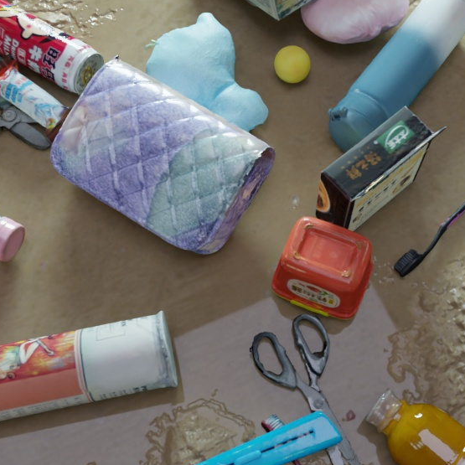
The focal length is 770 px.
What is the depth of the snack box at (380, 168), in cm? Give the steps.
Opposite edges: (317, 218), (426, 126)
True span ≈ 14.1 cm
Span in pixels = sqrt((426 - 317)^2 + (218 - 126)^2) = 143 px
Depth = focal length * true span / span in pixels = 770 * 14.1 / 143 = 75.9 cm
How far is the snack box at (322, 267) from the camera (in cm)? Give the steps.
Opposite edges: (282, 252), (367, 286)
True span ≈ 8.9 cm
Span in pixels = sqrt((367 - 282)^2 + (286 - 252)^2) = 92 px
Depth = focal length * true span / span in pixels = 770 * 8.9 / 92 = 74.5 cm
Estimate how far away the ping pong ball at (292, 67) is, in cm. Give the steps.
Opposite edges: (292, 45), (292, 84)
True span ≈ 4.3 cm
Span in pixels = 84 - 45 = 39 px
Depth = focal length * true span / span in pixels = 770 * 4.3 / 39 = 84.9 cm
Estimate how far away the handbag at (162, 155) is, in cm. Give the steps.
Opposite edges: (72, 106), (246, 211)
True span ≈ 20.3 cm
Span in pixels = sqrt((246 - 72)^2 + (211 - 106)^2) = 203 px
Depth = focal length * true span / span in pixels = 770 * 20.3 / 203 = 77.0 cm
